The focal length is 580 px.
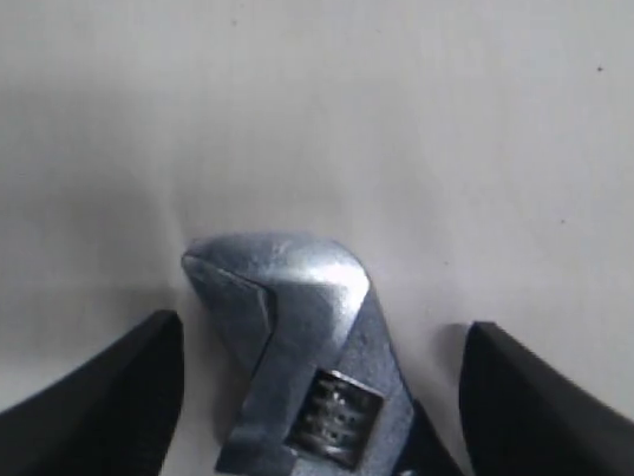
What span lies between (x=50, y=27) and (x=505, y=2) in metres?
0.111

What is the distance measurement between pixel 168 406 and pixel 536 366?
65 mm

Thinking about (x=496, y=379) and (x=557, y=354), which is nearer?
(x=496, y=379)

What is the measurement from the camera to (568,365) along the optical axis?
0.427 feet

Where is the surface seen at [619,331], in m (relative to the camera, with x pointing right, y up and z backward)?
(0.067, -0.020, -0.132)

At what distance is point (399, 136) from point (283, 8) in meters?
0.042

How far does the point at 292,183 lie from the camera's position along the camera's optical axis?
13.4 centimetres

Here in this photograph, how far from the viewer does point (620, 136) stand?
139 millimetres

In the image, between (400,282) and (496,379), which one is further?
(400,282)

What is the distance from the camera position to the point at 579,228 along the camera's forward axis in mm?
135

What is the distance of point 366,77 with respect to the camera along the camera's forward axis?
0.139 m

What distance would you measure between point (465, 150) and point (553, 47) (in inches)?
1.36

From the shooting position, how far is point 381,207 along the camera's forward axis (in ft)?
0.439

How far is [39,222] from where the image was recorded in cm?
13.0

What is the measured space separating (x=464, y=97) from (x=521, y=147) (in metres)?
0.018

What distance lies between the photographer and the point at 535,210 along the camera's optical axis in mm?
135

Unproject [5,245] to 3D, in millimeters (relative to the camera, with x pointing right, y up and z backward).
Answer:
(-69, -2, -129)

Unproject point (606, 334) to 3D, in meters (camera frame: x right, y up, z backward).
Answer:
(0.064, -0.021, -0.131)

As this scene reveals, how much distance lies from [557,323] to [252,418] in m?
0.070

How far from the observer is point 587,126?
0.139 meters
